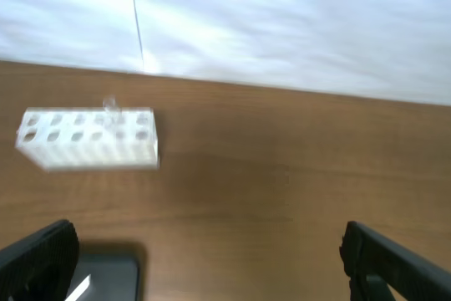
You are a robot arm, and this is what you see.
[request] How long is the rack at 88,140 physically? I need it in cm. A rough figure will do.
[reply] 19 cm
